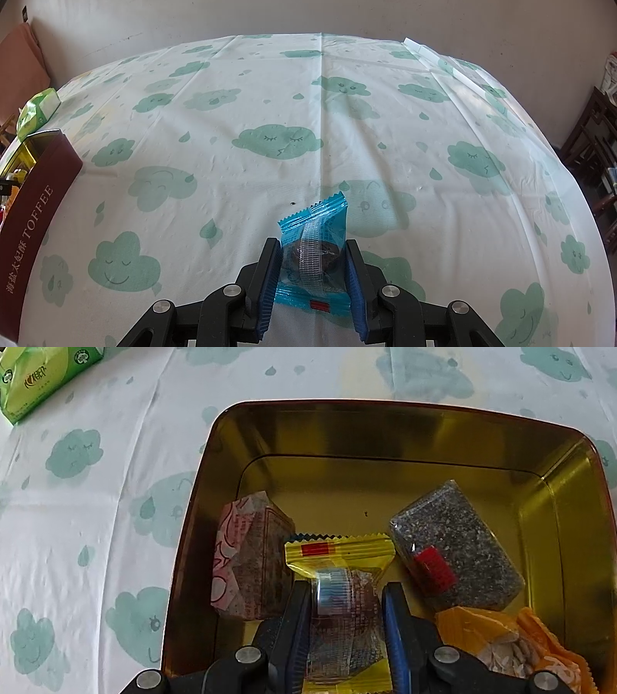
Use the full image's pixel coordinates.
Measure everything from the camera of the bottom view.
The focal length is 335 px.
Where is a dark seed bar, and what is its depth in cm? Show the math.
Position in the image: (457, 553)
Edges: (415, 583), (493, 532)
Span in pixels = √((493 − 415)² + (583 − 532)²) = 93 px
Real span ≈ 3.9 cm
Distance = focal length × real span / span in pixels = 335 × 3.9 / 93 = 14.0 cm
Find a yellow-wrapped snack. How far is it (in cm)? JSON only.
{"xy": [343, 610], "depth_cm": 10.9}
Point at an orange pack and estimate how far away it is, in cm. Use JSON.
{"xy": [519, 645], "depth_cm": 10.1}
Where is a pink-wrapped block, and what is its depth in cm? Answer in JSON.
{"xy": [248, 559], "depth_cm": 12.5}
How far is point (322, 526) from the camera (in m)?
0.165
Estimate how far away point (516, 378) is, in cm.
20.2
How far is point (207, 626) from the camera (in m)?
0.130
